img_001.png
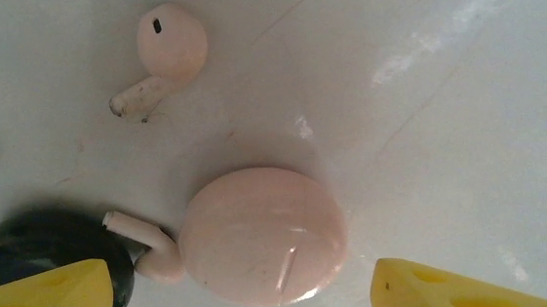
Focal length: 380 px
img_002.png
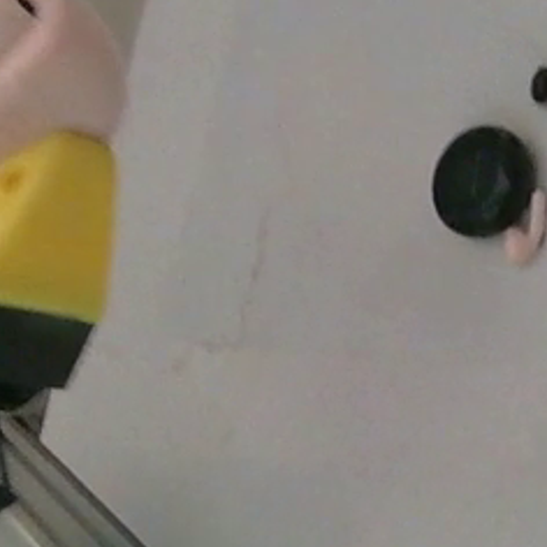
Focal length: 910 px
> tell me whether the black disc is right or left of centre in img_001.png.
Left
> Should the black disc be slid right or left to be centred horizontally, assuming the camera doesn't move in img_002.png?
Left
